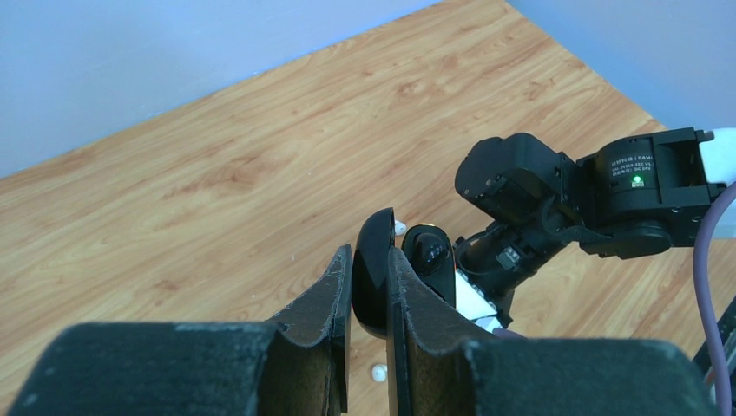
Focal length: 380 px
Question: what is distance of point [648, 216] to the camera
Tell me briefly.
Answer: Somewhere near 256 mm.

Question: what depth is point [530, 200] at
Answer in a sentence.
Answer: Its depth is about 292 mm.

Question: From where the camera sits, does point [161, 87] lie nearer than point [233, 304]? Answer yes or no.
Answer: no

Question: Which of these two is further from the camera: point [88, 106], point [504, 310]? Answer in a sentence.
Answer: The farther one is point [88, 106].

